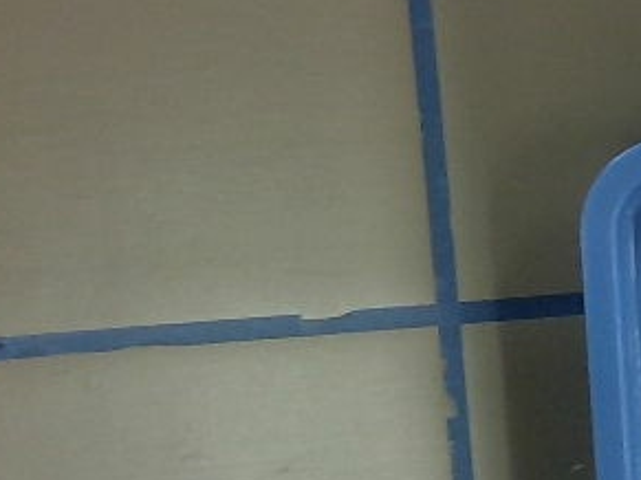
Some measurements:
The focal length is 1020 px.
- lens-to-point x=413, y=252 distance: 439 millimeters
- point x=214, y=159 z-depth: 447 millimeters
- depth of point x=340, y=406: 450 millimeters
